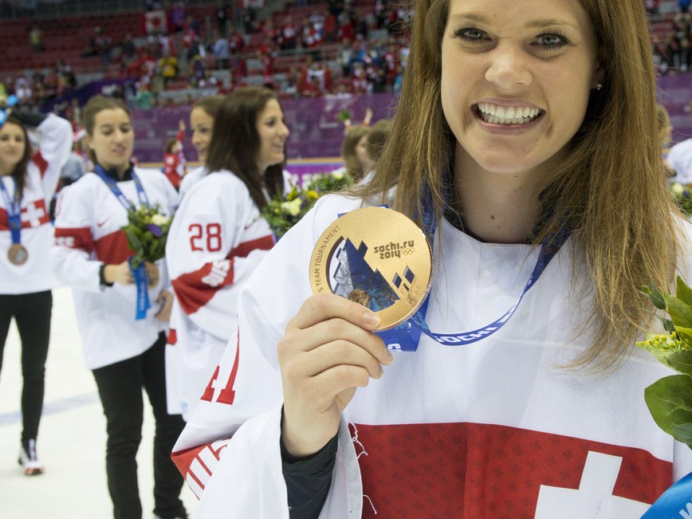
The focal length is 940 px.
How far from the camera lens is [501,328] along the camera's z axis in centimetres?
127

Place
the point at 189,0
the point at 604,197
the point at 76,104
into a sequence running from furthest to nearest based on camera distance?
the point at 189,0 → the point at 76,104 → the point at 604,197

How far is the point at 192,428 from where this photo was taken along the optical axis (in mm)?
1330

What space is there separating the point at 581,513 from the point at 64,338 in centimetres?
730

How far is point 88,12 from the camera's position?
3089cm

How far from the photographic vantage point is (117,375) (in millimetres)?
3870

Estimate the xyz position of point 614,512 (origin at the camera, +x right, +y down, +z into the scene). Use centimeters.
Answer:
(36, 34, 125)

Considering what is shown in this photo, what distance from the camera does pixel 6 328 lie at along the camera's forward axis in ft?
16.2

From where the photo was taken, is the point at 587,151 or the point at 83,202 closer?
the point at 587,151

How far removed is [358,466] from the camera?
1281mm

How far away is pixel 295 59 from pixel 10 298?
17.5 meters

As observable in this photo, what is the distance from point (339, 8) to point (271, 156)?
21.1 metres

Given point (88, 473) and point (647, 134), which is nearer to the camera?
point (647, 134)

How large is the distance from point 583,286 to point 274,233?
8.16 feet

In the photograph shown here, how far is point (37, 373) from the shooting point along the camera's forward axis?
16.0 ft

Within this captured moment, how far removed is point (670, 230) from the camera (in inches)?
51.7

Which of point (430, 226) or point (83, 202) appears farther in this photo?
point (83, 202)

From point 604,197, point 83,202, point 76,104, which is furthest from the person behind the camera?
point 76,104

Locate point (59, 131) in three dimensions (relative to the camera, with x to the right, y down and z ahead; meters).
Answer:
(-1.60, -0.72, 5.31)

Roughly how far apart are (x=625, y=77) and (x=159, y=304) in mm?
3005

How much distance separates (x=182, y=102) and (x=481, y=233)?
53.7 feet

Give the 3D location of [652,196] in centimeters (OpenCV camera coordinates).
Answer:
(43, -9, 131)

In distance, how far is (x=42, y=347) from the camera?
16.1ft
